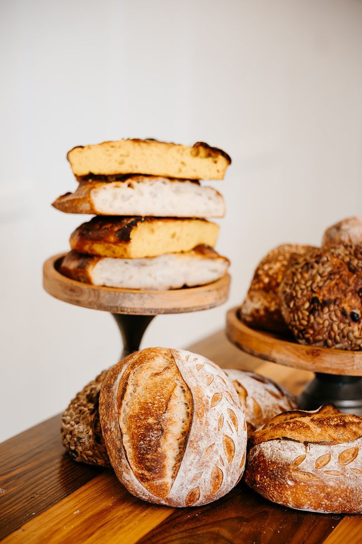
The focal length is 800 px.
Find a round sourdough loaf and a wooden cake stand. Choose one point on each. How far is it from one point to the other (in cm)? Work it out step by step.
Round sourdough loaf: pixel (173, 427), depth ≈ 101.9 cm
Wooden cake stand: pixel (132, 300), depth ≈ 115.0 cm
Difference in the image plane ≈ 16.7 cm
Depth difference = 115.0 - 101.9 = 13.1 cm
Straight-line distance = √(difference in the image plane² + depth difference²) = √(16.7² + 13.1²) = 21.2 cm
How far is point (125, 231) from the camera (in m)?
1.175
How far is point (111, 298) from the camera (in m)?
1.154
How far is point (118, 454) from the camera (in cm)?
103.1
